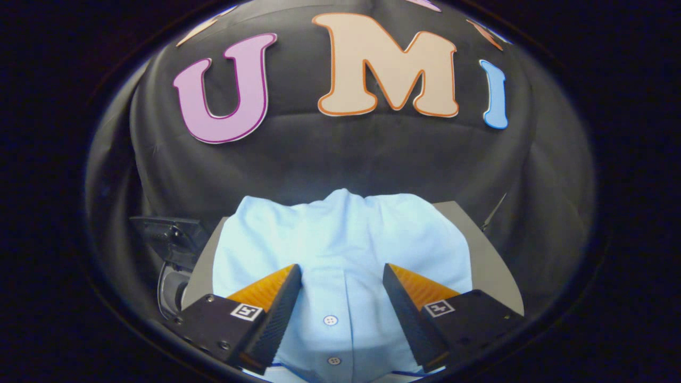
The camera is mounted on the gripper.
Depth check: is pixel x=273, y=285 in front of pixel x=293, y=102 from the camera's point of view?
Yes
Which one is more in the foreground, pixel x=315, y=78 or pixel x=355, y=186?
pixel x=315, y=78
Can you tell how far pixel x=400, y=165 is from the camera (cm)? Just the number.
40.9
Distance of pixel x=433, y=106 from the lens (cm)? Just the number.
29.9
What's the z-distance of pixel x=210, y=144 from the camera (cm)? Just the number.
32.4
